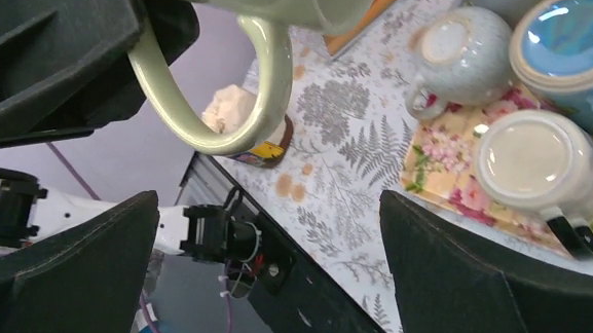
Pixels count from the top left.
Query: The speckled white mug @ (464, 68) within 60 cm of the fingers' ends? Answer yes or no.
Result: yes
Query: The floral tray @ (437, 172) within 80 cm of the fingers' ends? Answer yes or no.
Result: yes
